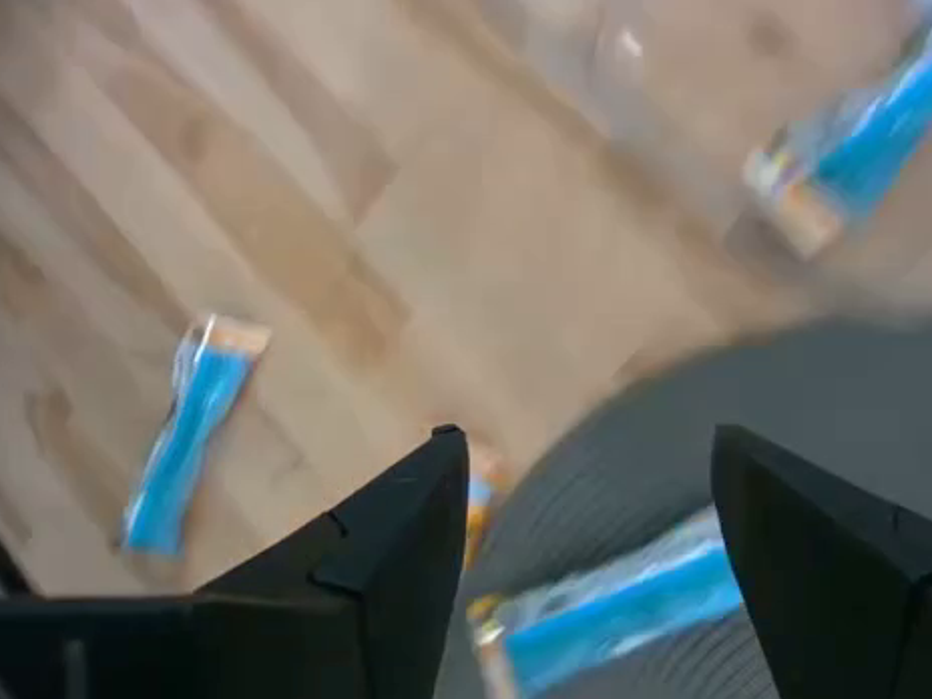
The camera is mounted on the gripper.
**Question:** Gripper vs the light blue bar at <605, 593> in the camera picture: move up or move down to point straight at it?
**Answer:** down

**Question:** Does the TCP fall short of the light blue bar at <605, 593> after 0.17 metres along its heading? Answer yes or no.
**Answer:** no

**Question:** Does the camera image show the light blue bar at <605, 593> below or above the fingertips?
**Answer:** below

